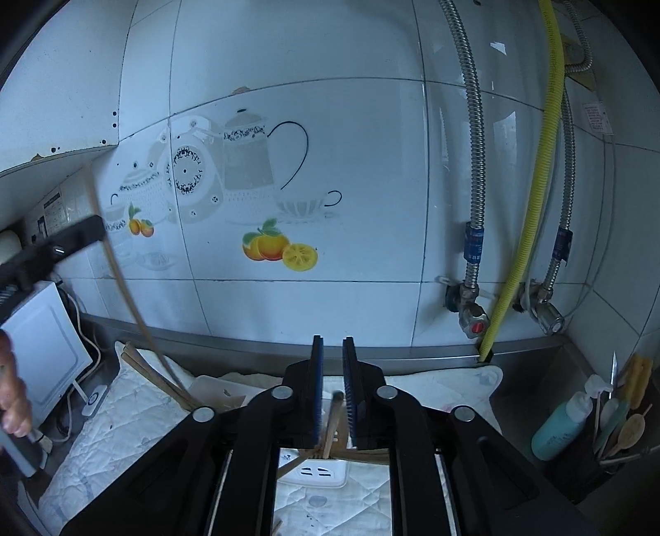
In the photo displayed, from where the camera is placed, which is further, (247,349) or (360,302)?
(247,349)

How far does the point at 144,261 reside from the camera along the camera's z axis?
349 mm

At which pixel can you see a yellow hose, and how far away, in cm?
[532,205], 20.1 cm

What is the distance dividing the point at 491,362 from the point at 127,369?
0.74 m

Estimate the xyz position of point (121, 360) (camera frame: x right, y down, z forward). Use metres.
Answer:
(-0.494, 0.192, 0.431)

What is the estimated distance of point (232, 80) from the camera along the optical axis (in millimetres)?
220

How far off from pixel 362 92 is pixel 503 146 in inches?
6.96

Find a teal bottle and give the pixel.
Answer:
(561, 429)

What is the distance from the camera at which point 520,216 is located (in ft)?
0.82

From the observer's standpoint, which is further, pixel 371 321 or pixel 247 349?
pixel 247 349

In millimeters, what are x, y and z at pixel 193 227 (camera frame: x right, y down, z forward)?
(-190, -73, 313)

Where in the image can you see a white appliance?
(45, 351)

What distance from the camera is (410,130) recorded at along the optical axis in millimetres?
233

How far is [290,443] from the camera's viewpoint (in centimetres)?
6.4

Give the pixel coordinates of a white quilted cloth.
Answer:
[124, 433]

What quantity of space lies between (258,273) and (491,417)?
44.4 cm

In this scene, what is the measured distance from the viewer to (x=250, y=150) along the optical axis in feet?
0.86

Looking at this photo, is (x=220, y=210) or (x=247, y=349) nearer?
(x=220, y=210)

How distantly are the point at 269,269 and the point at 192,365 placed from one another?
0.26 m

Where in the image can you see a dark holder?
[594,462]

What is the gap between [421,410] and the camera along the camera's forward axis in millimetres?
66

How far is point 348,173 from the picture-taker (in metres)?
0.26

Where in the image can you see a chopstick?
[333,421]
